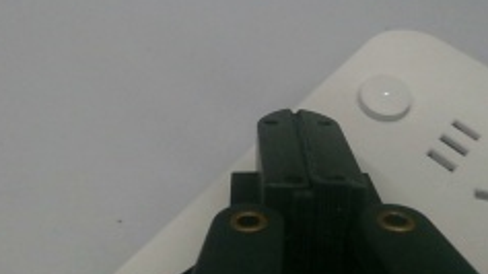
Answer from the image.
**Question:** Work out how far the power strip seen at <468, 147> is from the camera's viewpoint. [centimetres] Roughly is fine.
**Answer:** The depth is 12 centimetres.

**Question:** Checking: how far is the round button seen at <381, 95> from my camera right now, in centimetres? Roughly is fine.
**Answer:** It's roughly 13 centimetres from the lens.

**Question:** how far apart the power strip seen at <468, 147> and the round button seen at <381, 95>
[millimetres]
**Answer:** The distance is about 27 millimetres.

